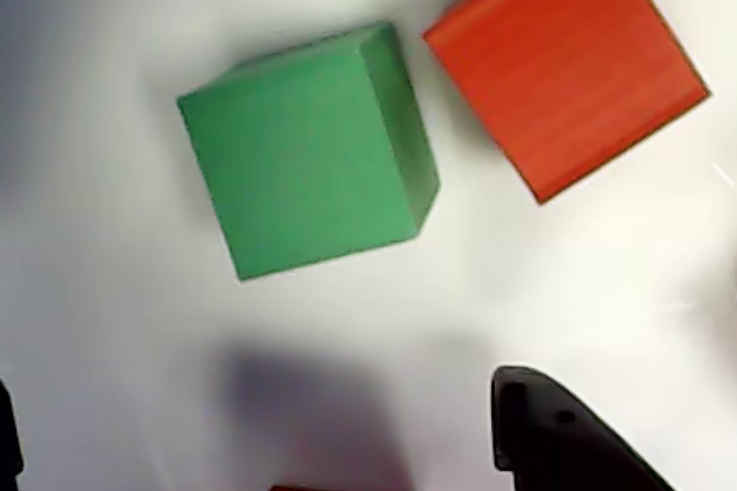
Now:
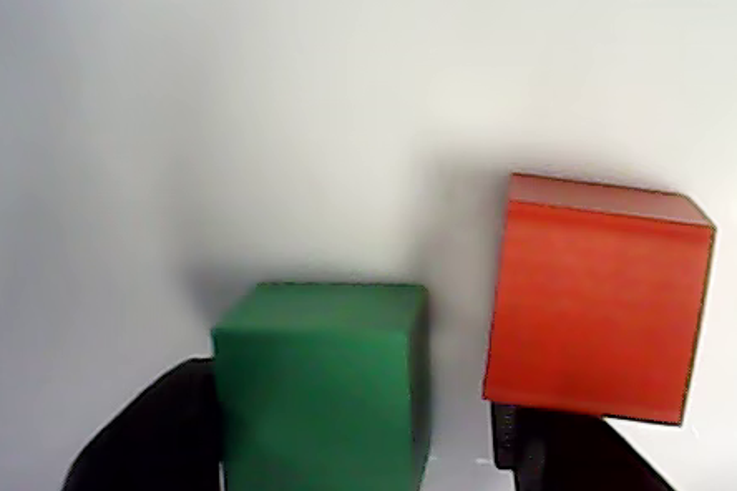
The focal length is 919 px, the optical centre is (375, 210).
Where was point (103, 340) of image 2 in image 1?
[140, 208]
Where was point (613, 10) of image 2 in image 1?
out of view
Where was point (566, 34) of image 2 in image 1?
out of view
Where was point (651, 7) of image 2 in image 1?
out of view
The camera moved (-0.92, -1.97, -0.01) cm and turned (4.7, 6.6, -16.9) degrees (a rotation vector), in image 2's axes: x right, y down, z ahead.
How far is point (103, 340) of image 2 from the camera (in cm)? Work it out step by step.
Match in image 1: (140, 208)
Lens distortion: too large to triangulate
Estimated depth ≈ 11.9 cm
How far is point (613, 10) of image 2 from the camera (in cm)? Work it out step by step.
Match in image 1: out of view, so can't triangulate
Estimated depth ≈ 10.6 cm
